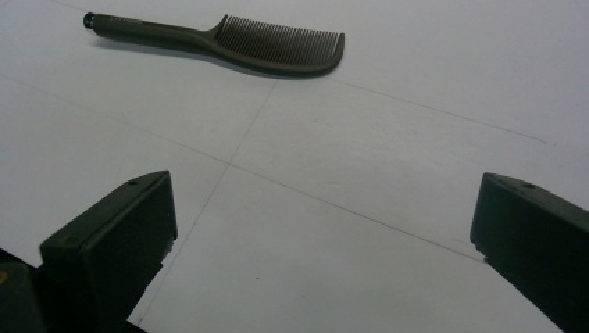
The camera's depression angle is 65°.
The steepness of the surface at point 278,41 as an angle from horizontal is 4°.
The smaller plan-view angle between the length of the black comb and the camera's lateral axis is 14°.
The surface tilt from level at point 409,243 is 0°.
